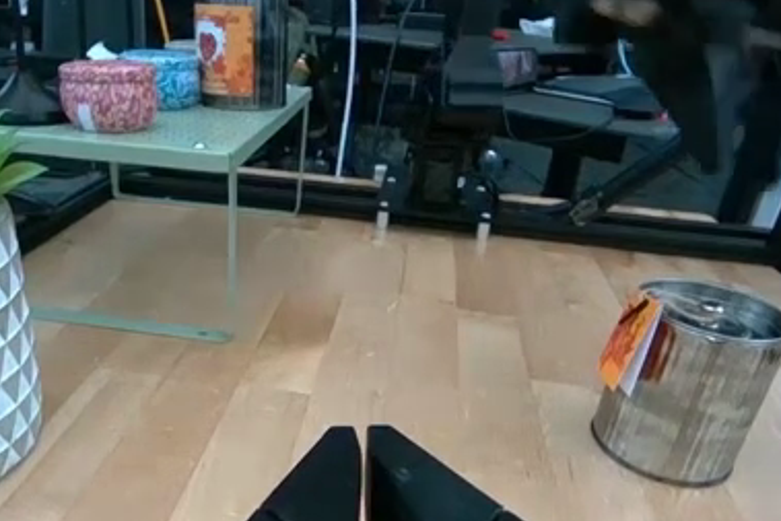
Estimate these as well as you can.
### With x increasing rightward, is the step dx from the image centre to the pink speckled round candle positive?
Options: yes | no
no

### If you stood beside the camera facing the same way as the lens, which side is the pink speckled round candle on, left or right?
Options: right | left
left

